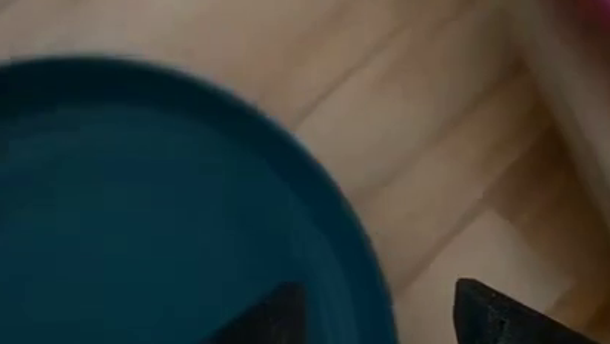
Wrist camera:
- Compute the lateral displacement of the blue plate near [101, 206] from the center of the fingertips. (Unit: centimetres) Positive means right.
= -9.0
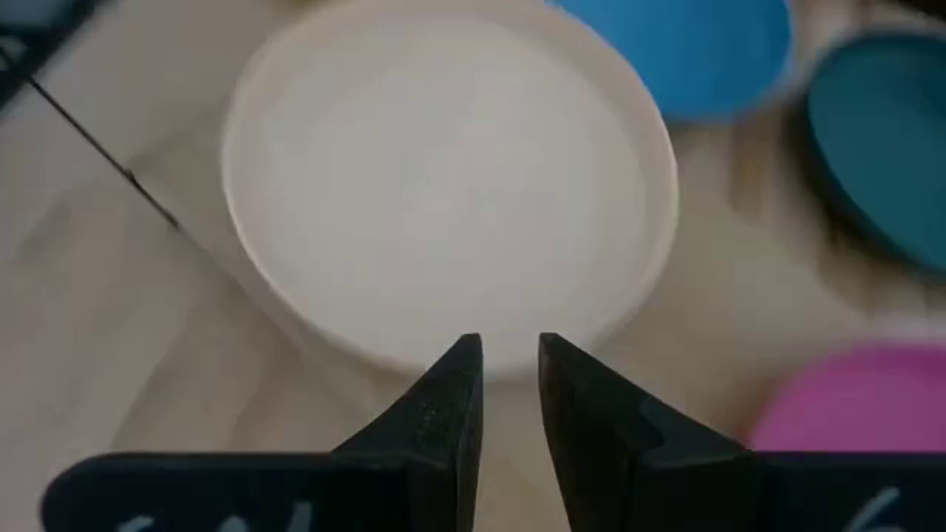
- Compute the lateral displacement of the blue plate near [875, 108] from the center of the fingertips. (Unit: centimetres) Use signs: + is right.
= 27.0
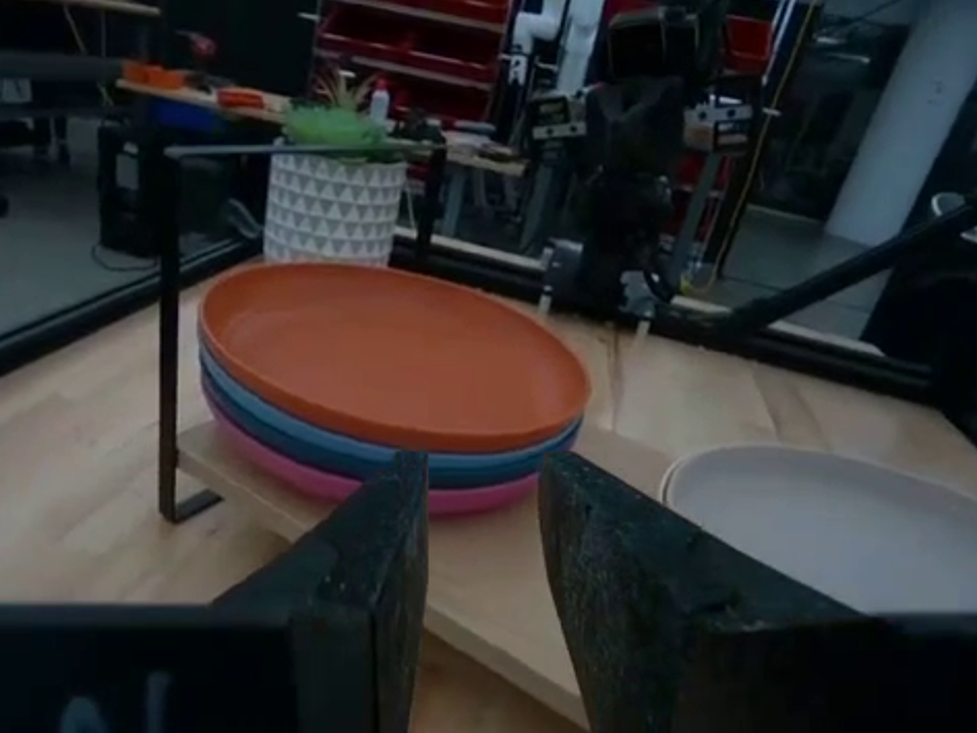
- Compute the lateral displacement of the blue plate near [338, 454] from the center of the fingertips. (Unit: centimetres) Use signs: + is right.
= -4.8
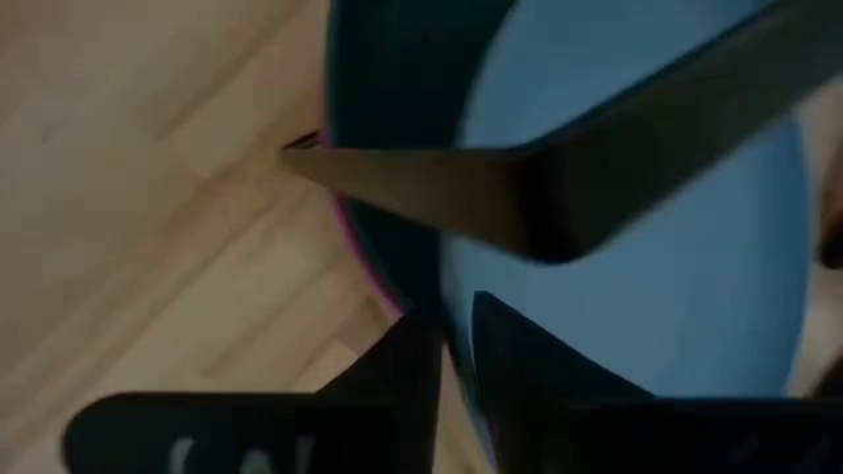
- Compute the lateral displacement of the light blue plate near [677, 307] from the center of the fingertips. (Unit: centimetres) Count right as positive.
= 10.0
